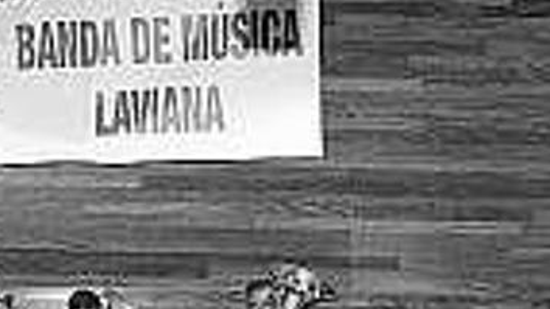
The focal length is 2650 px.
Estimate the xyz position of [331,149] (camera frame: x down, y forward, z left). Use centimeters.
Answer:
(-3, 1497, -32)

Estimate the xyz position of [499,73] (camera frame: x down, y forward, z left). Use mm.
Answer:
(-454, 15067, -1263)

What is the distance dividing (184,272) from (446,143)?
5.42 feet

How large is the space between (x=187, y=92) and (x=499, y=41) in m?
1.98

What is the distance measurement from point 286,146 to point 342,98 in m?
0.97

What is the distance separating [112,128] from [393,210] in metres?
1.80

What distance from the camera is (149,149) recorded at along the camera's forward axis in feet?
46.5

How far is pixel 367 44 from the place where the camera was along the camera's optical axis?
1500 centimetres

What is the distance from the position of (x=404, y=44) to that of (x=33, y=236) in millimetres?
2350

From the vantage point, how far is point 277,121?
1415cm

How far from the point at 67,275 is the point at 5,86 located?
1.22m

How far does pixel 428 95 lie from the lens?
49.3 ft

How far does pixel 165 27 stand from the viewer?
1415cm

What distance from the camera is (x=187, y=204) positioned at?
48.7ft

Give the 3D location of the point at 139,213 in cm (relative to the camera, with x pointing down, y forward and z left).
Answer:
(33, 1481, 76)

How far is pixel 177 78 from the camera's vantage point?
14149mm

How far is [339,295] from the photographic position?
14923mm

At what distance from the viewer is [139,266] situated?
14821 millimetres
